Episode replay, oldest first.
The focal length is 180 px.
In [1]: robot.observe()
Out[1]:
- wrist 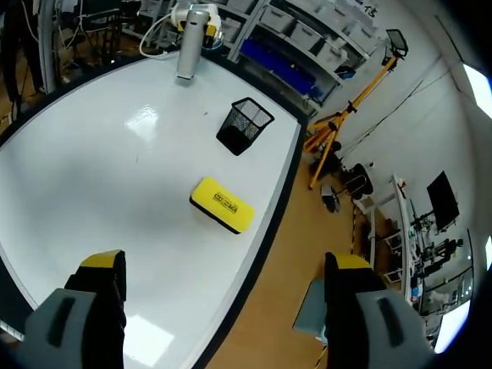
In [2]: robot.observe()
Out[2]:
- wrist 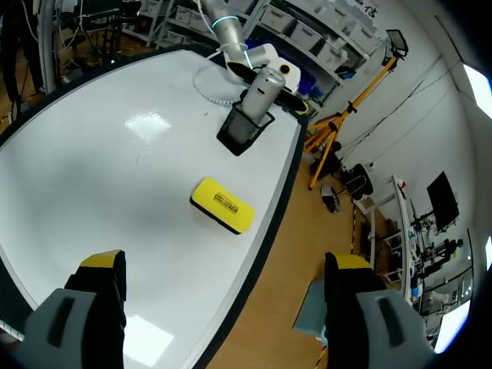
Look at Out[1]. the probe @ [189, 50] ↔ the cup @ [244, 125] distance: 9.0 in.
